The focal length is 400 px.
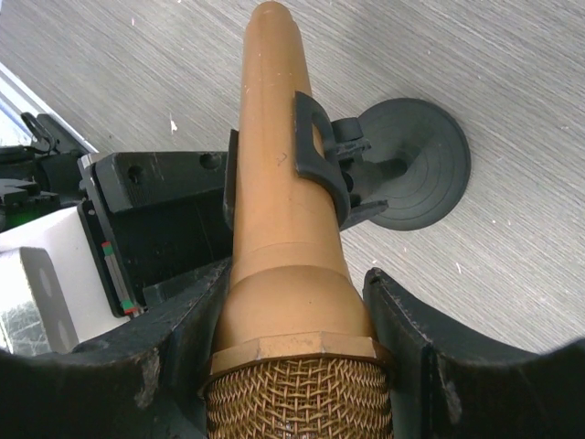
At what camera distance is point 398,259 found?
36.6cm

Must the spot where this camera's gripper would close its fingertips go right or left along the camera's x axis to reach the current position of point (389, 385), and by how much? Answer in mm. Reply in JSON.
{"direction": "right", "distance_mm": 22}

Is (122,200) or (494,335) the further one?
(494,335)

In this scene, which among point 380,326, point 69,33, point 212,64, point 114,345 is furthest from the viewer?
point 69,33

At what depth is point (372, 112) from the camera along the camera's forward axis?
1.104 feet

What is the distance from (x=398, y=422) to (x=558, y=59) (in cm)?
29.1

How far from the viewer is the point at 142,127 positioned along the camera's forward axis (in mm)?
474

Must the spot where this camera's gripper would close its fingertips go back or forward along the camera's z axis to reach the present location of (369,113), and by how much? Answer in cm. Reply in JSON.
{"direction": "forward", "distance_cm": 18.9}

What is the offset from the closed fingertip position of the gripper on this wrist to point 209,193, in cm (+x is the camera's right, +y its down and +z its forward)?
(-3.9, -3.1, 2.8)

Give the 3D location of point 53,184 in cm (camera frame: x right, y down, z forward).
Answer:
(-28.2, -4.2, 47.6)

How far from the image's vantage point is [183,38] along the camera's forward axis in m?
0.415

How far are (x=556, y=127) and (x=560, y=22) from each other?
0.071 m

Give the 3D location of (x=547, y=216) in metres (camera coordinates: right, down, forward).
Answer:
(0.200, -0.003, 0.299)

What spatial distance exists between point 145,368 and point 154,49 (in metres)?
0.443

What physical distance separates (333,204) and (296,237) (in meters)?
0.030

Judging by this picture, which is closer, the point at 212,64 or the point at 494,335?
the point at 494,335

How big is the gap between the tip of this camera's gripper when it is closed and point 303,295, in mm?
52

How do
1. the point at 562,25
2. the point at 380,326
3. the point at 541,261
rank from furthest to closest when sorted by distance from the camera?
the point at 541,261 > the point at 562,25 > the point at 380,326

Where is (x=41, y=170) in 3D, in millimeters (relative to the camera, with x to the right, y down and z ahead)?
(-294, -57, 472)

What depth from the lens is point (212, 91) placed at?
0.415m

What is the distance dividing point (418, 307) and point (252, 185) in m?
0.067

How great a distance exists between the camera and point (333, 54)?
13.64 inches

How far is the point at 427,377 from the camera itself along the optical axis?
71mm

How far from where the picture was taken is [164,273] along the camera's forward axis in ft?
0.550

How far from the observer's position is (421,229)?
0.349 meters

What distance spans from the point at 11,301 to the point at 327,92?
30.2cm

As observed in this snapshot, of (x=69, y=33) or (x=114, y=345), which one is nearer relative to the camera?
(x=114, y=345)
